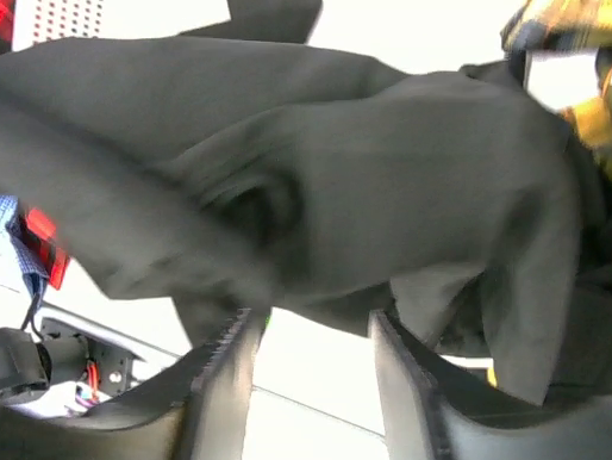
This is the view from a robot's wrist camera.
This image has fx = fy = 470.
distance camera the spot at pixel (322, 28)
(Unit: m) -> Estimated at 0.496 m.
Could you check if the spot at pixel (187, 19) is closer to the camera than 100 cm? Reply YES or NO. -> YES.
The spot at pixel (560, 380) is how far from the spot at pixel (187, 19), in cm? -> Approximately 56.0 cm.
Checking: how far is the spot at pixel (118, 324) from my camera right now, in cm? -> About 63.5 cm from the camera.
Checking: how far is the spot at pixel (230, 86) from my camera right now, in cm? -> 19.6 cm or so.
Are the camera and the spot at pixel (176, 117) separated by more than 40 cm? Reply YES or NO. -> NO.
